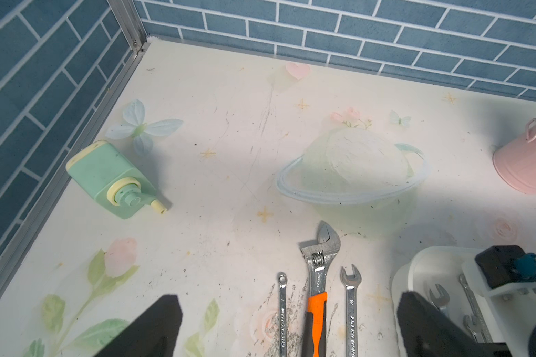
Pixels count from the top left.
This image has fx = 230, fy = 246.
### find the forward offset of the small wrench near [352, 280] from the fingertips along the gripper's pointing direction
It's 14.7cm.

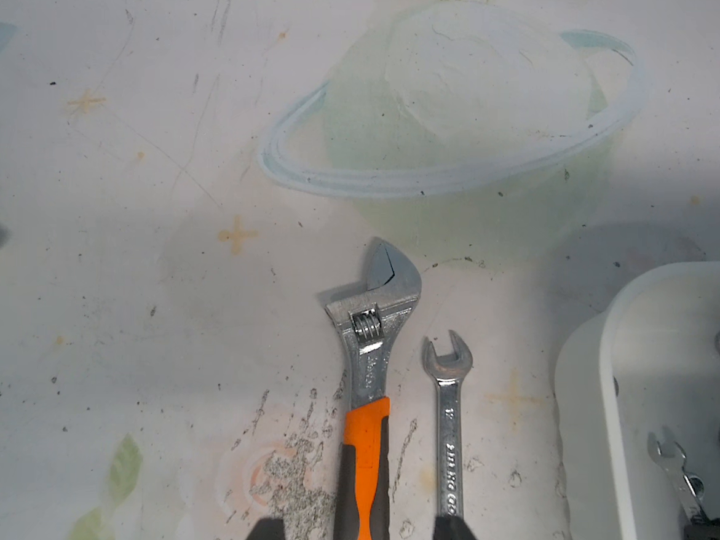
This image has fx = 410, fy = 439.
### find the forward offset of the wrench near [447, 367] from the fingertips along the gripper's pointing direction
It's 12.4cm.

